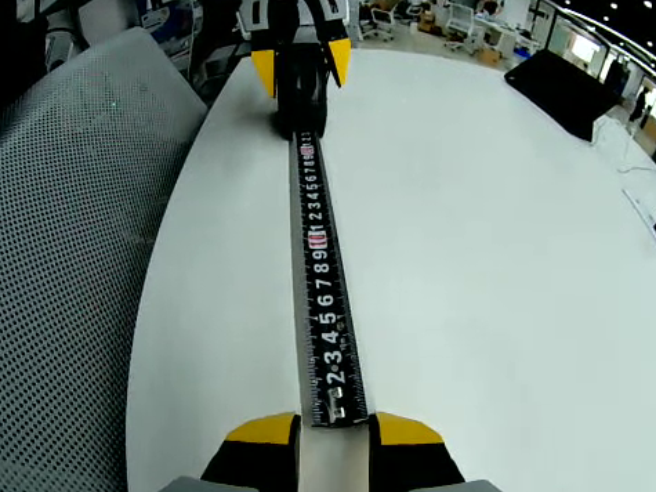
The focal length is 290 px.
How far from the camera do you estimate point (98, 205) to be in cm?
17.0

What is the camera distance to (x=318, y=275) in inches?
6.51

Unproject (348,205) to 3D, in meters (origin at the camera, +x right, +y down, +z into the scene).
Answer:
(0.015, -0.029, 0.207)

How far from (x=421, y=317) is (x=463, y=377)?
4.2 cm

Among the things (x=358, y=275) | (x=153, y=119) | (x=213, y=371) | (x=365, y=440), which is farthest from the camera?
(x=153, y=119)

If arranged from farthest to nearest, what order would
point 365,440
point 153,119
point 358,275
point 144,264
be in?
1. point 153,119
2. point 144,264
3. point 358,275
4. point 365,440

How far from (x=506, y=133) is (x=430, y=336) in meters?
0.296

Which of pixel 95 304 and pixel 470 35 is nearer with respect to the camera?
pixel 95 304

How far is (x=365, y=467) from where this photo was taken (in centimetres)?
10.6

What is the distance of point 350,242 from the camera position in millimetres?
187

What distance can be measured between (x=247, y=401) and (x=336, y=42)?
0.290 meters

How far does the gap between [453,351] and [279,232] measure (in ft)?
0.427

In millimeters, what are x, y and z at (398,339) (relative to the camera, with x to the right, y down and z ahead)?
(38, 49, 147)

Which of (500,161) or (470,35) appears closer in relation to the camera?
(500,161)

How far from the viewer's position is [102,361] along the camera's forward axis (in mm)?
136

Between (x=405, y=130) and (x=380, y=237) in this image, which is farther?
(x=405, y=130)

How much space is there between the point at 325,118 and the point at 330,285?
0.168 metres

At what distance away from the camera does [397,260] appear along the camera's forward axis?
179 mm

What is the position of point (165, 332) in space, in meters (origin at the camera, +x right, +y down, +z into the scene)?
(-0.096, 0.049, 0.147)

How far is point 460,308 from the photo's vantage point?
0.517 ft

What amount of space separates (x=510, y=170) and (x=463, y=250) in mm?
138

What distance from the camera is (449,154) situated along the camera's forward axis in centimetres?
25.4

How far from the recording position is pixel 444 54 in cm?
264.7
